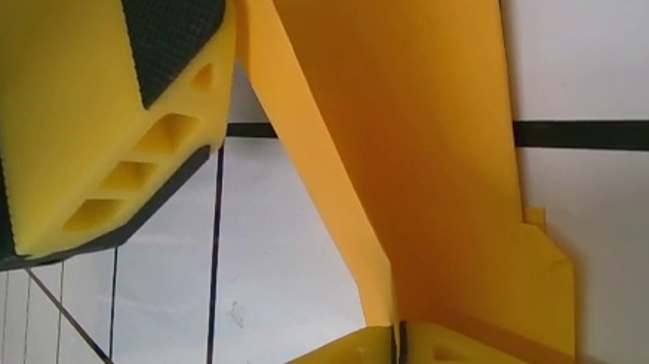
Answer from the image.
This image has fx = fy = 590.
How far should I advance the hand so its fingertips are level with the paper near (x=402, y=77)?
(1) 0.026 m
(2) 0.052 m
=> (1)
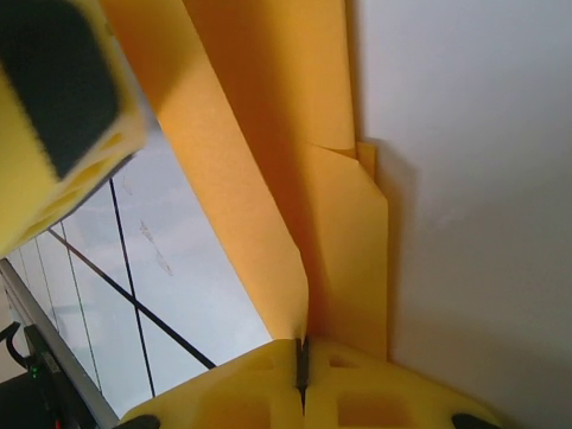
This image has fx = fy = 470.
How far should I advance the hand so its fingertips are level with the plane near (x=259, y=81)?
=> 0.011 m
